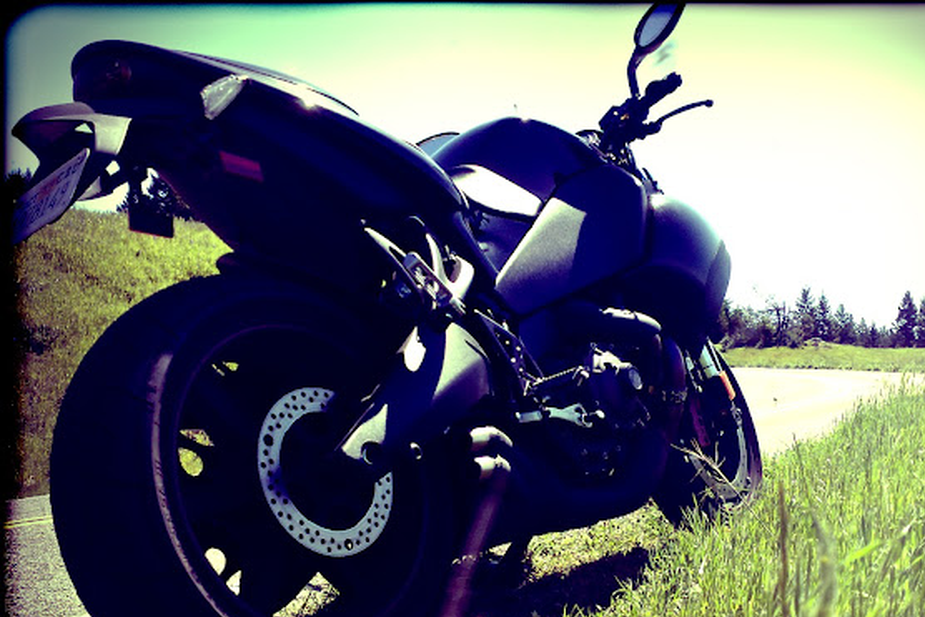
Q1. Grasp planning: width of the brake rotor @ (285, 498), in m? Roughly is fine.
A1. 0.22 m

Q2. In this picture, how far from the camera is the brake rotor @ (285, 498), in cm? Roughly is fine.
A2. 95 cm

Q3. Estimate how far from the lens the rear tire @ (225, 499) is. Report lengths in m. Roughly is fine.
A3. 0.94 m

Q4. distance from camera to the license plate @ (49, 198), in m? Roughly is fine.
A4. 0.86 m

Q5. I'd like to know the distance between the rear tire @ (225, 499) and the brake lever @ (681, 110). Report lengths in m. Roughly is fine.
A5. 1.46 m

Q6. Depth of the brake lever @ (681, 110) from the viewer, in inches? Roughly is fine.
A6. 74 in

